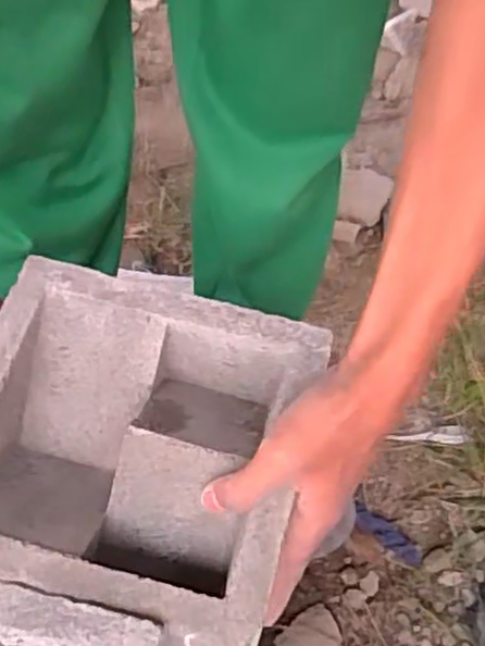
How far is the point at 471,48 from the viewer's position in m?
0.35

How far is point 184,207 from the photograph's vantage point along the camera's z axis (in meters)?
1.18

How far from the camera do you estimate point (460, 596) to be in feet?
2.71

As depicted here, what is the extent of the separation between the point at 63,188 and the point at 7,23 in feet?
0.49

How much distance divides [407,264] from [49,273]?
0.22 meters

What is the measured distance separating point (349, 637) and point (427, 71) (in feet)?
2.11

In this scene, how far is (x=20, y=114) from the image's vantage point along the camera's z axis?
0.61m

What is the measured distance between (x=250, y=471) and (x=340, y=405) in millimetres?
57

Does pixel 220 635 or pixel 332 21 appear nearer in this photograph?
pixel 220 635

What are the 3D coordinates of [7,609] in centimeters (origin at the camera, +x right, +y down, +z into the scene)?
(-11.5, 14.0, 34.4)

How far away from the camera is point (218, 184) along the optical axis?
70.4 cm

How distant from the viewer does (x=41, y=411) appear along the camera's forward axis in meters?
0.46

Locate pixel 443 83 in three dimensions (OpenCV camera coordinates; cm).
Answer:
(8.8, -10.2, 35.5)

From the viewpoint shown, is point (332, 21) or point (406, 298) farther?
point (332, 21)

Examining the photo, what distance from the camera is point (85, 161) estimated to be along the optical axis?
0.68m

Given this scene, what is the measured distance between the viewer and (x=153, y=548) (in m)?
0.41

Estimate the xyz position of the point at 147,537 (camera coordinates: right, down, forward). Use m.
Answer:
(-0.054, 0.123, 0.413)

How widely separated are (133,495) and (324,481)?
109mm

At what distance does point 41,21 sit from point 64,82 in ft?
0.20

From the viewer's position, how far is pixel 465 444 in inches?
36.75
